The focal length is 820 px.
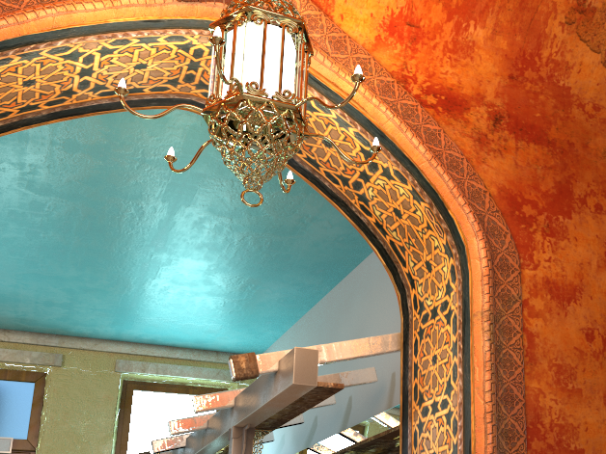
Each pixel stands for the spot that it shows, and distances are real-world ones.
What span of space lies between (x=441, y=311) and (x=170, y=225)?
3635mm

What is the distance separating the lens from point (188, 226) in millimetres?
8397

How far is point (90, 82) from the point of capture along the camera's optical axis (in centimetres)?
570

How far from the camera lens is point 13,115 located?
5679mm

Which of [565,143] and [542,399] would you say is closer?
[542,399]

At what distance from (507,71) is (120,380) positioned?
8048 mm

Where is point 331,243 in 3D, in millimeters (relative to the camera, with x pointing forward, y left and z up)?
(8634, -297, -176)

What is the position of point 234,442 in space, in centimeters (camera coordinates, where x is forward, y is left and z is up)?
(687, 56, -181)

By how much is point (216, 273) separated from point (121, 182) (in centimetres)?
222

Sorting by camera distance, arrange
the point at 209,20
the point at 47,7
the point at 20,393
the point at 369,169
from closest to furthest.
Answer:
1. the point at 47,7
2. the point at 209,20
3. the point at 369,169
4. the point at 20,393

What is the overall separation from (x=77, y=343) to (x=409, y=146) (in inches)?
311

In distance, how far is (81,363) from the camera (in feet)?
39.3

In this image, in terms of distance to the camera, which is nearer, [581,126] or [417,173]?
[417,173]

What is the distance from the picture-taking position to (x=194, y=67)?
586 cm

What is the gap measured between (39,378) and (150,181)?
543 centimetres

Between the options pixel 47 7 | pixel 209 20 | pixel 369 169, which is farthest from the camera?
pixel 369 169

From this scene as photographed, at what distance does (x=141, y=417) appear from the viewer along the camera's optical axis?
12.0 metres

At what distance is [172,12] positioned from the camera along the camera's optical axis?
17.1 feet

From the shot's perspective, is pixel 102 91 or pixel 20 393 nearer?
pixel 102 91

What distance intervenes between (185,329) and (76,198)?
13.1 feet

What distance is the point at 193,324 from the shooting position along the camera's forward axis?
37.2 feet

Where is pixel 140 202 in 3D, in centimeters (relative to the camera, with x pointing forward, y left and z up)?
(797, 148, 20)

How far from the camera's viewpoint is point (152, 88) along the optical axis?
6005 mm
